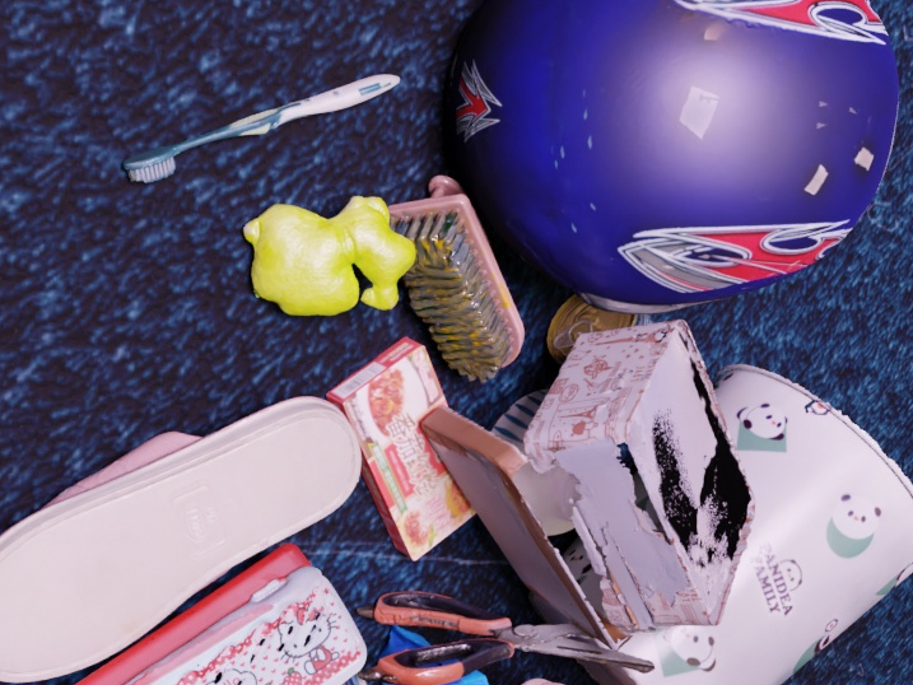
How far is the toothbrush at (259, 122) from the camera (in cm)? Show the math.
Opposite edges: (127, 175), (399, 79)
Physical size across the line of sight: about 17.4 cm
Size in pixels = sqrt((399 - 127)^2 + (175 - 79)^2) = 288 px
Focal length: about 1170 px
Distance = focal length * physical size / size in pixels = 1170 * 17.4 / 288 = 70.7 cm
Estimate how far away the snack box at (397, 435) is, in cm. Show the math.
Opposite edges: (370, 361), (450, 534)
Physical size across the line of sight: about 13.8 cm
Size in pixels = sqrt((450 - 370)^2 + (534 - 361)^2) = 191 px
Distance = focal length * physical size / size in pixels = 1170 * 13.8 / 191 = 84.5 cm
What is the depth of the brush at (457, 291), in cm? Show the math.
Opposite edges: (417, 200), (491, 377)
Physical size across the line of sight: about 13.3 cm
Size in pixels = sqrt((491 - 417)^2 + (377 - 200)^2) = 192 px
Distance = focal length * physical size / size in pixels = 1170 * 13.3 / 192 = 81.0 cm
